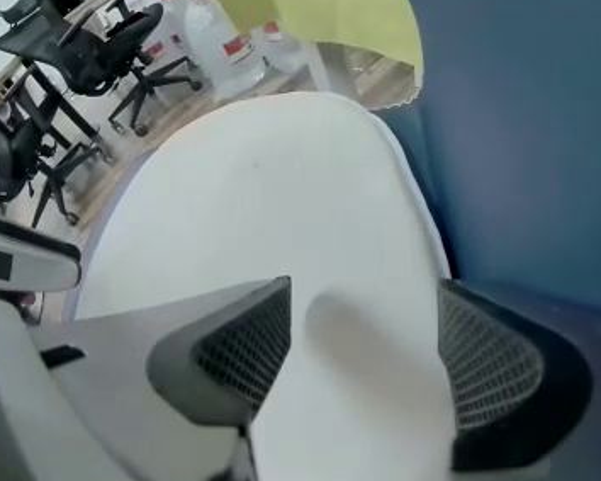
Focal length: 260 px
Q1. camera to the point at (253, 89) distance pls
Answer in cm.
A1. Roughly 114.8cm.

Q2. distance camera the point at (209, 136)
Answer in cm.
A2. Roughly 18.9cm.

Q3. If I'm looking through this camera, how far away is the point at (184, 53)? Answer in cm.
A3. Roughly 155.0cm.

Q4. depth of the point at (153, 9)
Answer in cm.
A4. Roughly 109.5cm.

